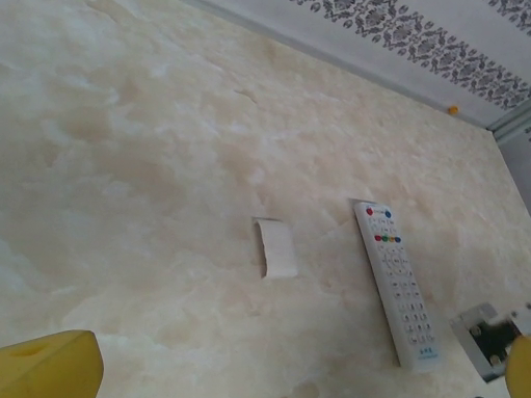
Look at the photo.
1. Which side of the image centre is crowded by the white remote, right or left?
Right
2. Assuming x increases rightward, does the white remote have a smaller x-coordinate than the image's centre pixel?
No
